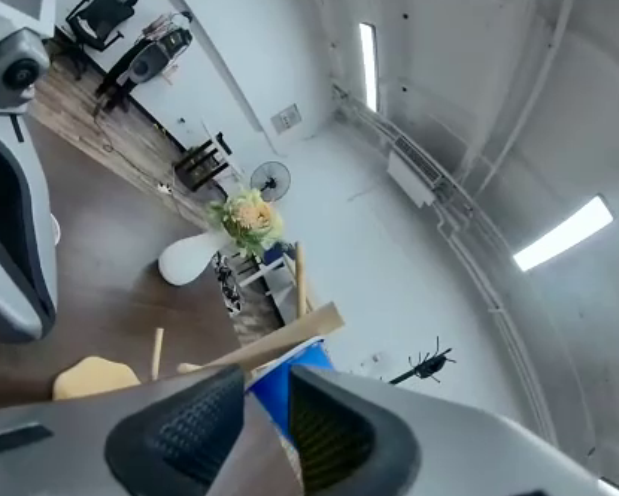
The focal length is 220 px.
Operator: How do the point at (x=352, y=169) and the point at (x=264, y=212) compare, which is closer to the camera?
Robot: the point at (x=264, y=212)
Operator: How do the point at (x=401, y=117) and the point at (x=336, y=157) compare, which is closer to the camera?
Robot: the point at (x=401, y=117)
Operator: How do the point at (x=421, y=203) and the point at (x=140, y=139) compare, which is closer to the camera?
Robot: the point at (x=140, y=139)
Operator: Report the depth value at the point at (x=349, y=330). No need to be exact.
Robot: 10ft
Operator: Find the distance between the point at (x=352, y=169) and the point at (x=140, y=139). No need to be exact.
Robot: 11ft
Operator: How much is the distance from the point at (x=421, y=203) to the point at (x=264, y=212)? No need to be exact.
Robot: 11ft
